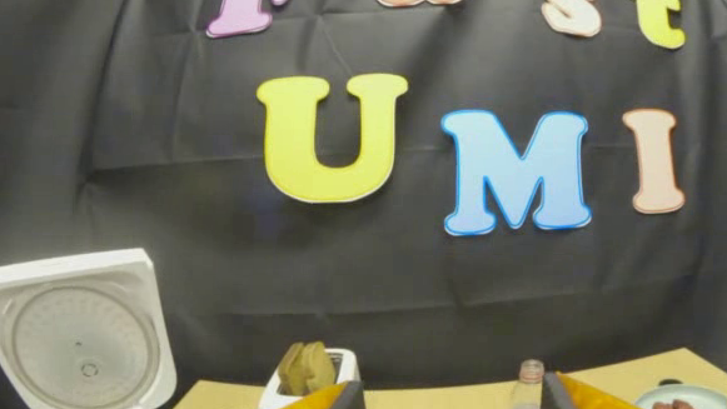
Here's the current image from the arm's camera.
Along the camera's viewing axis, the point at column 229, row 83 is 36.7 inches out.
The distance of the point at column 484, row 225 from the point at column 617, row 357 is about 22.3 inches.
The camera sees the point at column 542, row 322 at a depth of 34.4 inches.
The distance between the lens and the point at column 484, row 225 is 35.3 inches.
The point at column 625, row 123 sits 33.5 inches from the camera.
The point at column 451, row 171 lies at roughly 35.7 inches from the camera.
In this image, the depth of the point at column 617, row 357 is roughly 32.9 inches.
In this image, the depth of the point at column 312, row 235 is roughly 36.2 inches.
